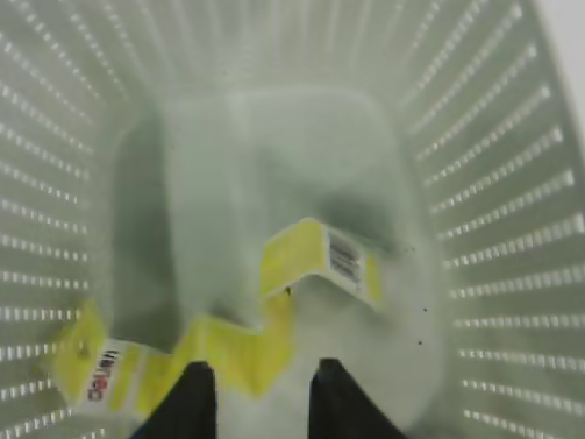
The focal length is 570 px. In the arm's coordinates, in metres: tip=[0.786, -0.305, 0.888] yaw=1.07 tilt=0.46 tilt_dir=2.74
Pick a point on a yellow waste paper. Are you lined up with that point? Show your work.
Yellow waste paper: at (229, 348)
Spot straight below the gripper: (267, 335)
Error right in the image ≈ -0.013 m
Error up in the image ≈ -0.004 m
Image right, in the arm's axes = (cos(yaw), sin(yaw)) = (cos(1.07), sin(1.07)) = (0.480, 0.877)
Image up, in the arm's axes = (-sin(yaw), cos(yaw)) = (-0.877, 0.480)
Move = error right × image right + error up × image up = -0.013 × (0.480, 0.877) + (-0.004) × (-0.877, 0.480) = (-0.003, -0.013) m
Goal = tip + move = (0.786, -0.305) + (-0.003, -0.013) = (0.783, -0.318) m
Length of the move = √((-0.003)² + (-0.013)²) = 0.013 m
Lined up (within 0.02 m)? 0.013 < 0.02, so yes
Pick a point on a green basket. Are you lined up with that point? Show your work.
Green basket: at (7, 234)
Spot straight below the gripper: (267, 335)
Error right in the image ≈ -0.080 m
Error up in the image ≈ 0.035 m
Image right, in the arm's axes = (cos(yaw), sin(yaw)) = (cos(1.07), sin(1.07)) = (0.480, 0.877)
Image up, in the arm's axes = (-sin(yaw), cos(yaw)) = (-0.877, 0.480)
Move = error right × image right + error up × image up = -0.080 × (0.480, 0.877) + 0.035 × (-0.877, 0.480) = (-0.069, -0.053) m
Goal = tip + move = (0.786, -0.305) + (-0.069, -0.053) = (0.717, -0.358) m
Length of the move = √((-0.069)² + (-0.053)²) = 0.087 m
Lined up (within 0.02 m)? 0.087 ≥ 0.02, so no
